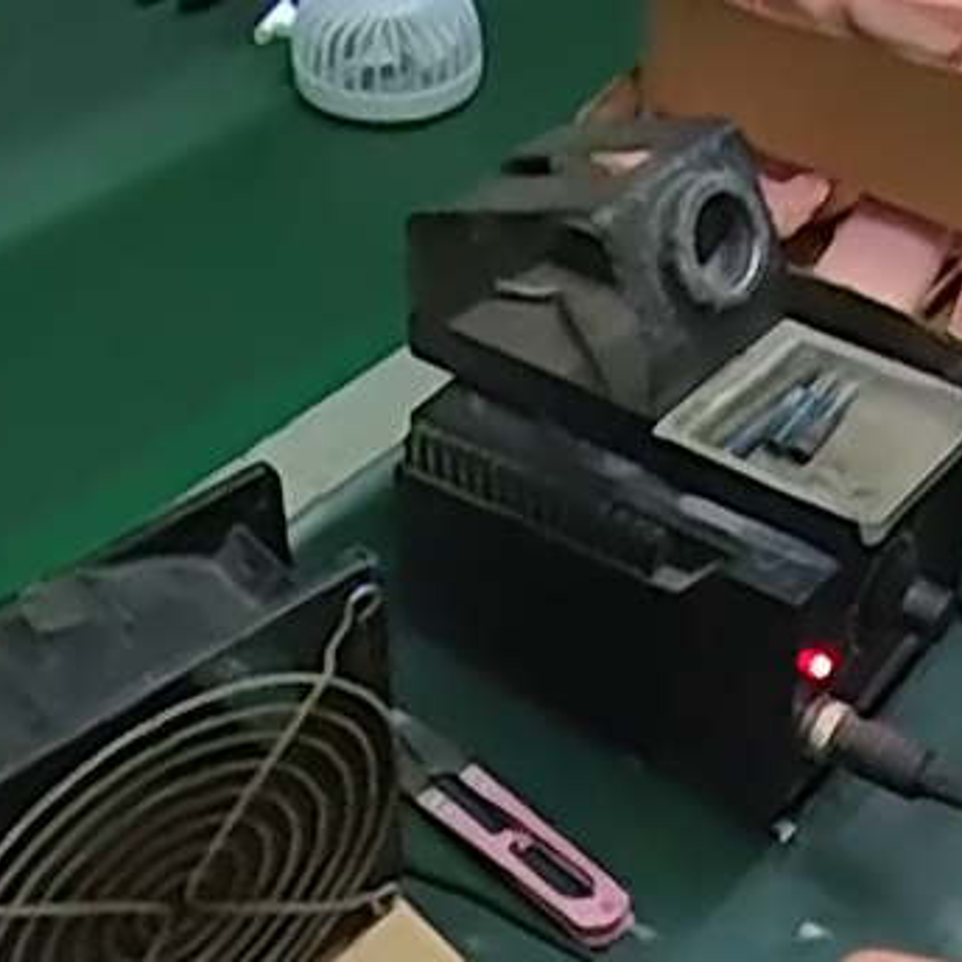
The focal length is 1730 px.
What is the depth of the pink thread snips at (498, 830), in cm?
49.9
